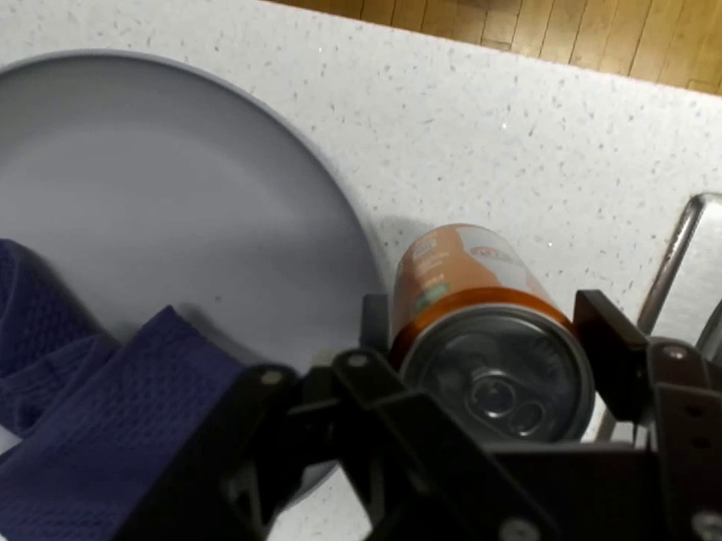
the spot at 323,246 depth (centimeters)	27.8
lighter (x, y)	Not visible
